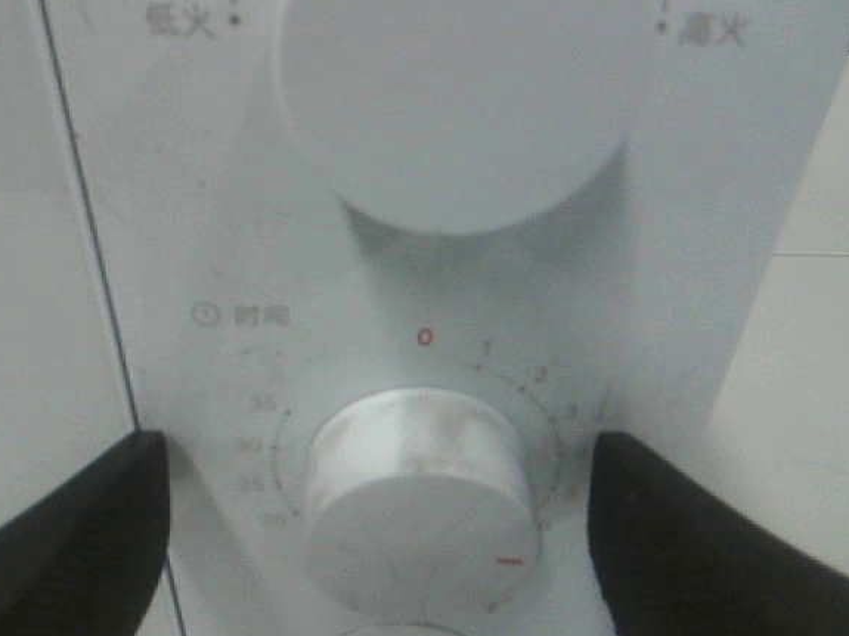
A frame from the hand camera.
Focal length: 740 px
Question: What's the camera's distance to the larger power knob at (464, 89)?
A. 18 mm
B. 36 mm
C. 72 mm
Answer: C. 72 mm

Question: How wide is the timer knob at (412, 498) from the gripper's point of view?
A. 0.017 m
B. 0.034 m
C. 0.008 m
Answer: B. 0.034 m

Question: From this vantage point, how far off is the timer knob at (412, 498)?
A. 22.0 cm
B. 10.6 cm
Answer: B. 10.6 cm

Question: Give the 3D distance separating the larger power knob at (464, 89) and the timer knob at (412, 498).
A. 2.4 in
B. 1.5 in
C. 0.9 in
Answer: A. 2.4 in

